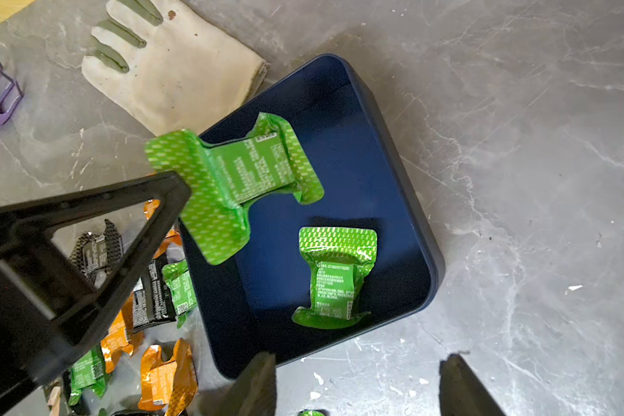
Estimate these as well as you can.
Treating the image as a 2D array with row 0 at the bottom, is the green packet seen at (337,249) in a lower-numbered row than the orange packet seen at (167,378)?
[A] no
[B] yes

A

Which way would a fan aimed from the orange packet seen at (167,378) at the green packet seen at (337,249) push the air, left or right as seen by the camera?
[A] right
[B] left

A

If the photo were flipped vertically, which side would the orange packet seen at (167,378) be on, right or left?
[A] left
[B] right

A

